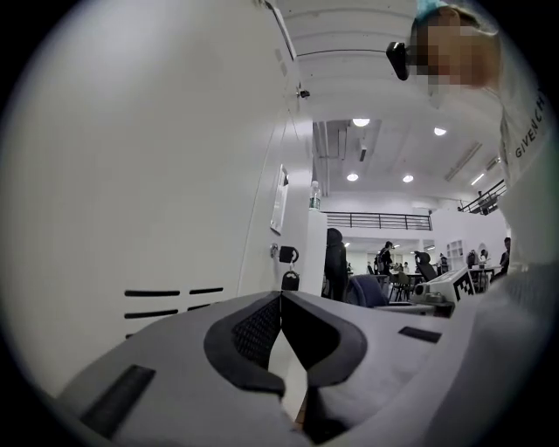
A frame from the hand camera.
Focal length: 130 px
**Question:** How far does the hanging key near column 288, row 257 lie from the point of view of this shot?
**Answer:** Roughly 16.8 cm

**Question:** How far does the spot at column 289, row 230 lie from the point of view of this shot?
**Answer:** Roughly 25.2 cm

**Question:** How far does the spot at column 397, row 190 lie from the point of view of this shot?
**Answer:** Roughly 486.7 cm

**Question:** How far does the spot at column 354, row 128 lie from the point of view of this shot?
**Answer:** Roughly 352.4 cm

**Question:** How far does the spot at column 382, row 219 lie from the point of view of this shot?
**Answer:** Roughly 506.4 cm

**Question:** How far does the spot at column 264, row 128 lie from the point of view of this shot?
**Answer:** Roughly 14.2 cm

